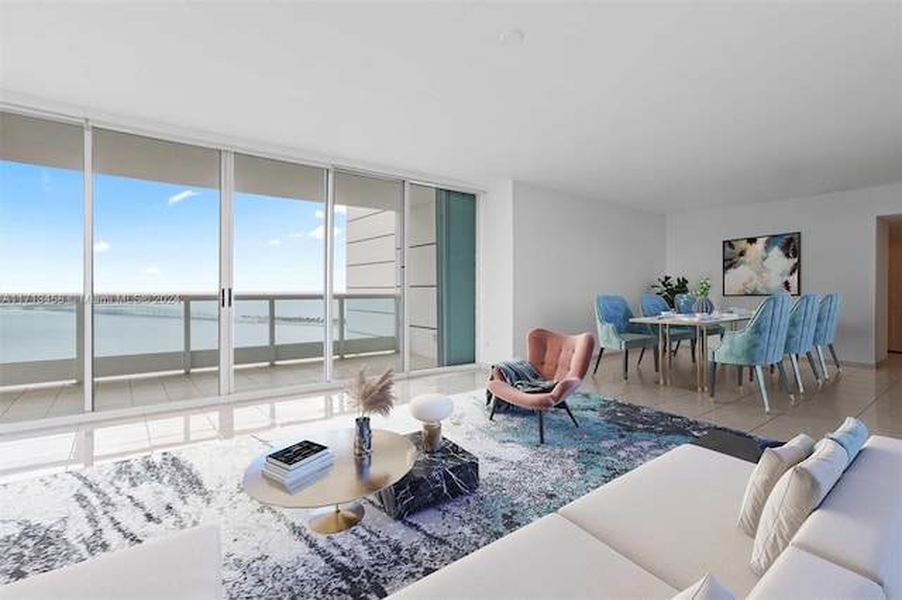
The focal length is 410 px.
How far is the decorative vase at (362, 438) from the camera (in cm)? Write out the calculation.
Edge pixels: (363, 416), (362, 455)
Real size ≈ 19.5 cm
Apparent size = √((363 − 362)² + (455 − 416)²) = 39 px
Depth = focal length × real size / apparent size = 410 × 19.5 / 39 = 205.0 cm
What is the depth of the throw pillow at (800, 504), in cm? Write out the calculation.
Edge pixels: (841, 446), (749, 564)
Real size ≈ 39.2 cm
Apparent size = √((841 − 749)² + (564 − 446)²) = 150 px
Depth = focal length × real size / apparent size = 410 × 39.2 / 150 = 107.1 cm
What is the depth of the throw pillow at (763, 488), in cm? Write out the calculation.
Edge pixels: (804, 433), (738, 528)
Real size ≈ 35.1 cm
Apparent size = √((804 − 738)² + (528 − 433)²) = 116 px
Depth = focal length × real size / apparent size = 410 × 35.1 / 116 = 124.1 cm
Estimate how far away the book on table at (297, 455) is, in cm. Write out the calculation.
Edge pixels: (272, 465), (324, 445)
Real size ≈ 25.4 cm
Apparent size = √((324 − 272)² + (465 − 445)²) = 56 px
Depth = focal length × real size / apparent size = 410 × 25.4 / 56 = 186.0 cm
